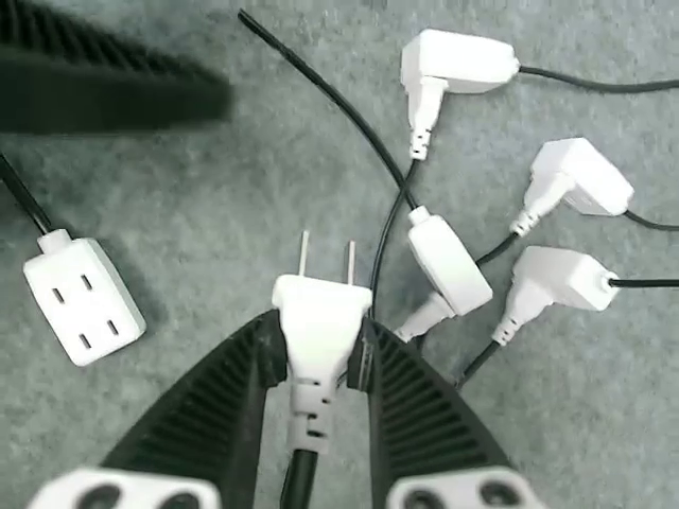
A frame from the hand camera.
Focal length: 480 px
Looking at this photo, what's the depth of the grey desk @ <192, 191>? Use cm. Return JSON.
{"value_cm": 22.8}
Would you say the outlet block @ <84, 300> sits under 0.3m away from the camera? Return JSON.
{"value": true}
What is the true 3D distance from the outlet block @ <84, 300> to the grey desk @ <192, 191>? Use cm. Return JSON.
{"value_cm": 6.7}
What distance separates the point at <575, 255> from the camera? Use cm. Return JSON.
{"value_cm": 24.2}
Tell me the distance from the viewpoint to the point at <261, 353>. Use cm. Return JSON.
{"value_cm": 11.7}
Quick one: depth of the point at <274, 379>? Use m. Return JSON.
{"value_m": 0.121}
